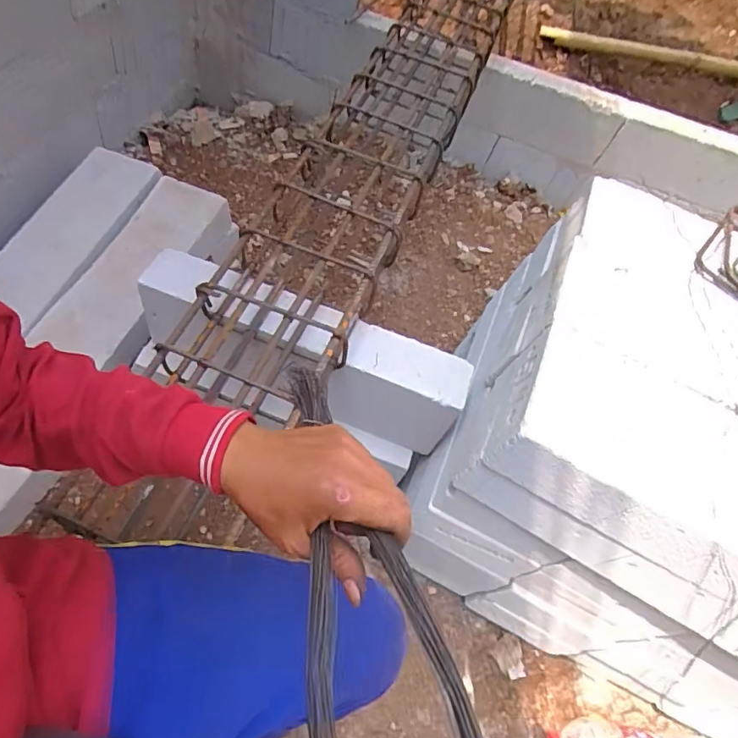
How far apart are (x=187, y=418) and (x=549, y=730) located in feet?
3.473

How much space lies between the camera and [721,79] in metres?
1.787

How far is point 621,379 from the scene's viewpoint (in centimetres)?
68.1

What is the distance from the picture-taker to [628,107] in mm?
1445

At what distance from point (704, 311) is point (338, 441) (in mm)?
662

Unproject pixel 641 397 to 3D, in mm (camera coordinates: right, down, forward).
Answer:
(332, 34, 672)

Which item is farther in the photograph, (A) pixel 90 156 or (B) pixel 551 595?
(A) pixel 90 156

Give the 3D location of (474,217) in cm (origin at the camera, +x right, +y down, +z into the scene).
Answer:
(33.2, -49.2, 167.9)

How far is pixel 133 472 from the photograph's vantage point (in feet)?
1.172

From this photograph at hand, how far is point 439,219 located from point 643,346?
103.8cm

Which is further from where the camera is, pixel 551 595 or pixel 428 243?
pixel 428 243

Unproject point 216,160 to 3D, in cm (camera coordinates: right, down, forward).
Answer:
(-50.5, -68.6, 160.1)

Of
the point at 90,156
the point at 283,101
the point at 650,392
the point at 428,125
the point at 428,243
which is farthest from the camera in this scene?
the point at 283,101

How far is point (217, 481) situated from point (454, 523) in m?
0.591

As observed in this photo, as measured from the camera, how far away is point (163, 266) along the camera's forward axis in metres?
0.855

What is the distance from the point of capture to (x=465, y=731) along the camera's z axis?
239 mm

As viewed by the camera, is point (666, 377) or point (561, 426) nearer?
point (561, 426)

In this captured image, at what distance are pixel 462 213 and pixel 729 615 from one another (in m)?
1.288

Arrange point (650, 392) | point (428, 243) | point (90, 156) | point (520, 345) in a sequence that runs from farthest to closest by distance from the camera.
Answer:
1. point (428, 243)
2. point (90, 156)
3. point (520, 345)
4. point (650, 392)

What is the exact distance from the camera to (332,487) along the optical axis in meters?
0.313

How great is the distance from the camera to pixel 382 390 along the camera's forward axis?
2.784 ft

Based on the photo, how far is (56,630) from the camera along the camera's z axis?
1.304ft

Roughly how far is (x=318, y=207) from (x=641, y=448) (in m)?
0.610
